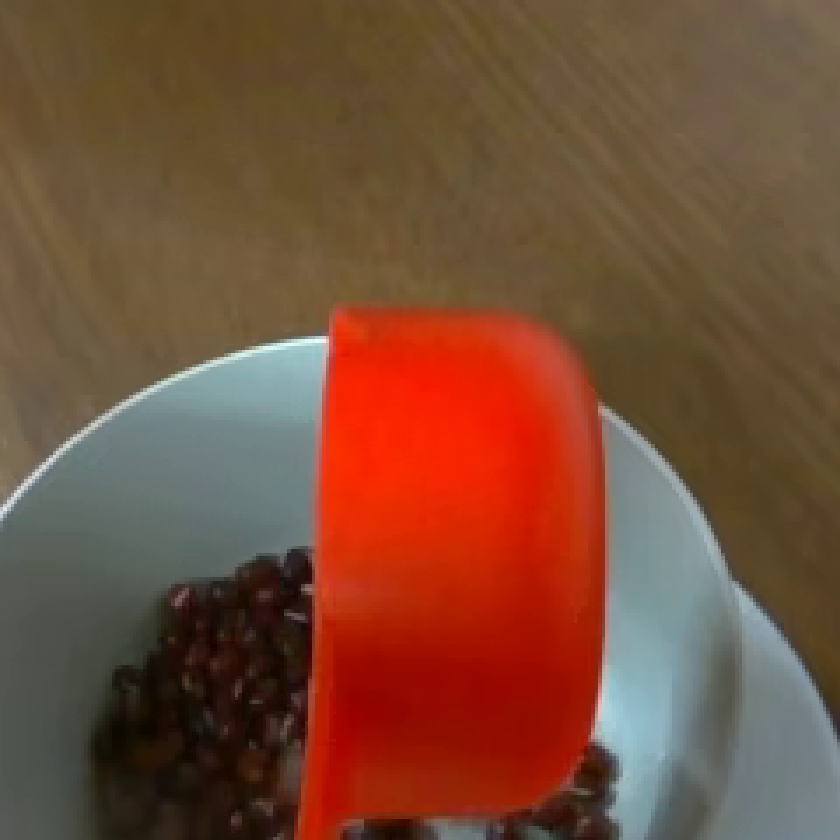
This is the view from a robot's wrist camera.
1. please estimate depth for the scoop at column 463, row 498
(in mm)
Maybe 102 mm.
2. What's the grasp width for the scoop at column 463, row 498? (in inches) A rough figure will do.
Roughly 1 in.
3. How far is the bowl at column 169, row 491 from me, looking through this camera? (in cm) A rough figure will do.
It's roughly 21 cm from the lens.
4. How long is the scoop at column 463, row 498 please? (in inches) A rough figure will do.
I'd guess 2 in.
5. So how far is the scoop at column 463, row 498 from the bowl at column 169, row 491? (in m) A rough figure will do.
I get 0.11 m.
